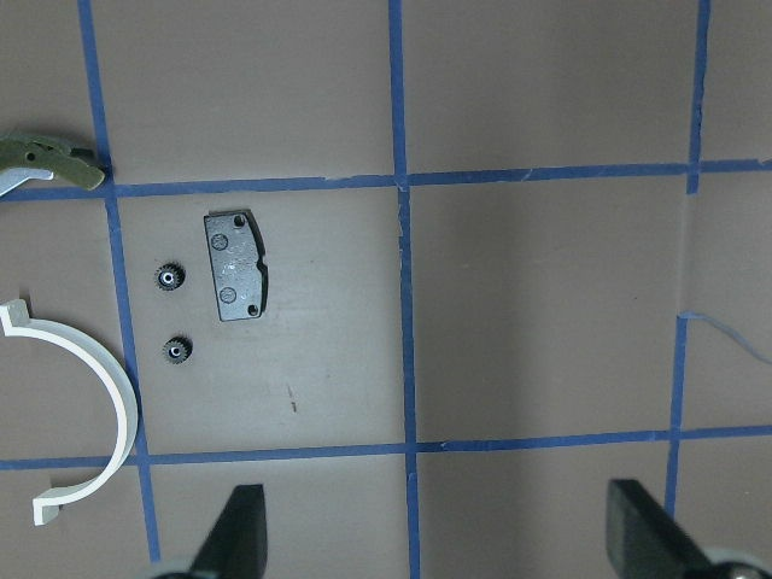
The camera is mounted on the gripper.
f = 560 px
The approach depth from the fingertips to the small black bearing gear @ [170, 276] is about 31.1 cm.
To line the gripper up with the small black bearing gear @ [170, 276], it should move 19.7 cm left and 3.5 cm up.
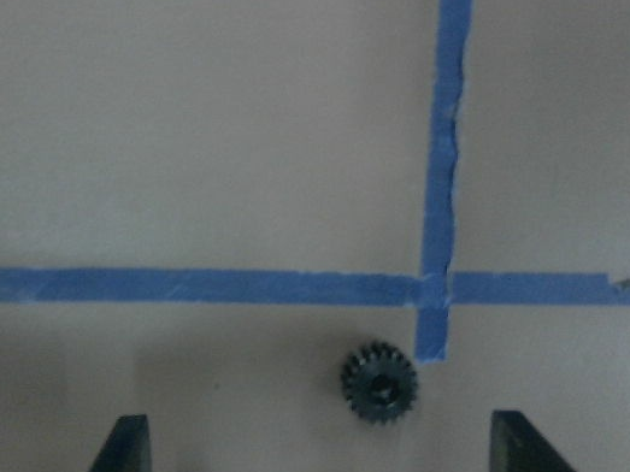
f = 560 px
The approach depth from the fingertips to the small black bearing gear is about 0.9 cm.
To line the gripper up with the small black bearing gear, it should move 1.9 cm right and 1.0 cm up.
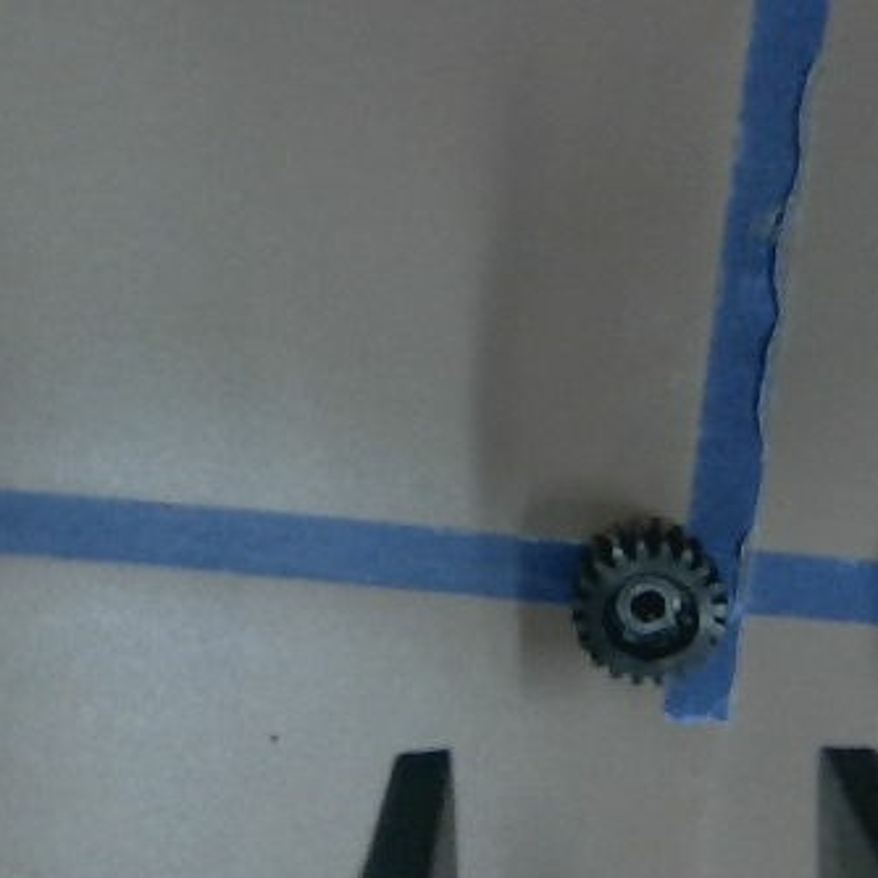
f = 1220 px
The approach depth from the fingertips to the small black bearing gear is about 1.7 cm.
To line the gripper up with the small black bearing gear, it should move 0.4 cm right and 2.4 cm up.
